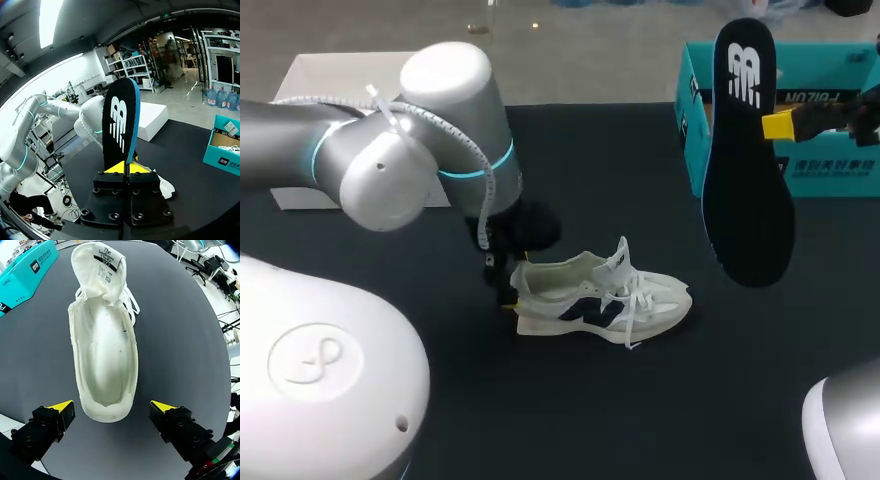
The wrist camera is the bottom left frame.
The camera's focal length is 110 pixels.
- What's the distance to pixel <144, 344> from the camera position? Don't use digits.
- twenty-one centimetres
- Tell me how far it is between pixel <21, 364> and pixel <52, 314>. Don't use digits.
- sixteen centimetres
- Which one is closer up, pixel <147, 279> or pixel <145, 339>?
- pixel <145, 339>
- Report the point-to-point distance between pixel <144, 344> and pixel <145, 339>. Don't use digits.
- one centimetre
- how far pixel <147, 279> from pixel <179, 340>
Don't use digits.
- twenty-two centimetres
